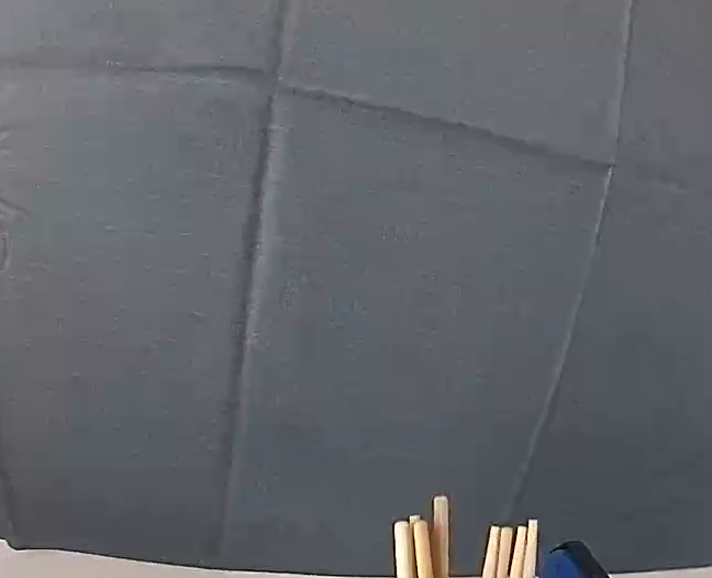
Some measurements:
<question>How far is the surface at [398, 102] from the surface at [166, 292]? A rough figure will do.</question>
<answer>My estimate is 16 cm.</answer>
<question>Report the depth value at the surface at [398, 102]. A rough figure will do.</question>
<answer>36 cm, roughly.</answer>
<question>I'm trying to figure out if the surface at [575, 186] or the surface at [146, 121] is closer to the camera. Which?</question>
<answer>Closer: the surface at [146, 121]</answer>
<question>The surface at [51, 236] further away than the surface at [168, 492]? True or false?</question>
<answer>false</answer>
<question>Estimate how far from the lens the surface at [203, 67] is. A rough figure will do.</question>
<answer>33 cm.</answer>
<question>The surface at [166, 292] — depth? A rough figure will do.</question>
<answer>About 36 cm from the camera.</answer>
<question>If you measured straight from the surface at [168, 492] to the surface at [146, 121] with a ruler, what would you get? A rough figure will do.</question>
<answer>I get 23 cm.</answer>
